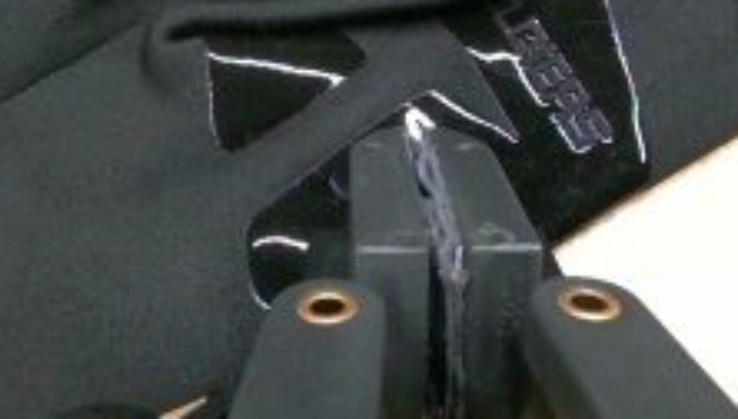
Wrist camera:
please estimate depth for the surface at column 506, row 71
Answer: The surface at column 506, row 71 sits about 140 mm away.
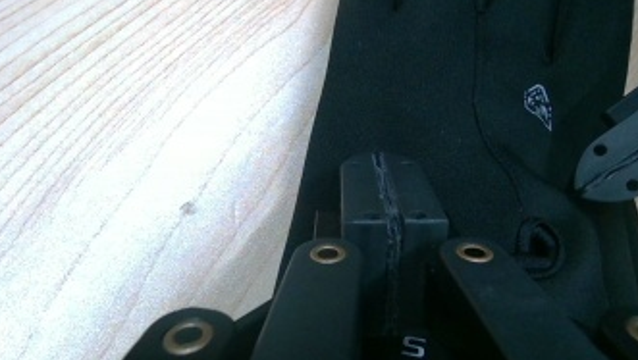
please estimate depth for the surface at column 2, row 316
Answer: The surface at column 2, row 316 sits about 100 mm away.
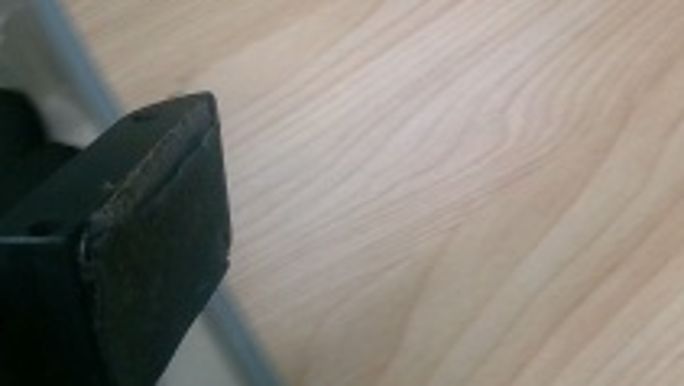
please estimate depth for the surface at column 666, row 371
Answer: The surface at column 666, row 371 sits about 209 mm away.
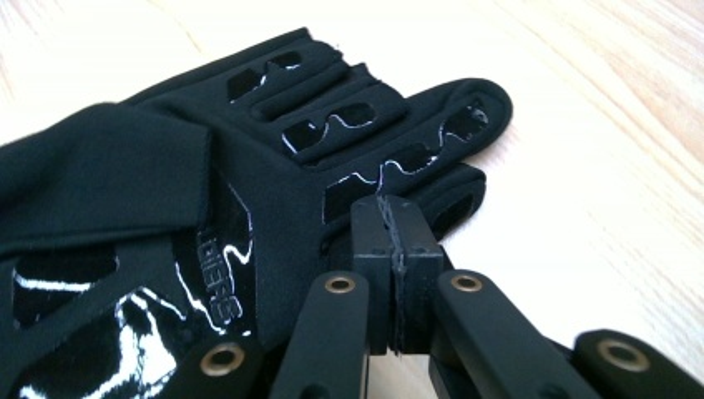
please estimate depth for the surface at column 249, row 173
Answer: The surface at column 249, row 173 sits about 97 mm away.
